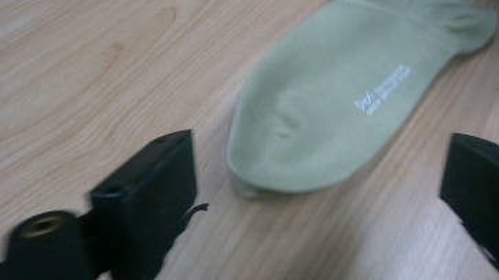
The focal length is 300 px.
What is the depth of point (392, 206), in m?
0.141
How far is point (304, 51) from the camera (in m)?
0.167
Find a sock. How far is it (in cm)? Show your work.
Location: (337, 85)
Edges: (294, 31), (395, 131)
Size in pixels = √((395 - 294)² + (131 - 31)²) = 142 px
Actual size ≈ 8.0 cm
Distance from the camera = focal length × actual size / size in pixels = 300 × 8.0 / 142 = 16.9 cm
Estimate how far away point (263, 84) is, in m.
0.156
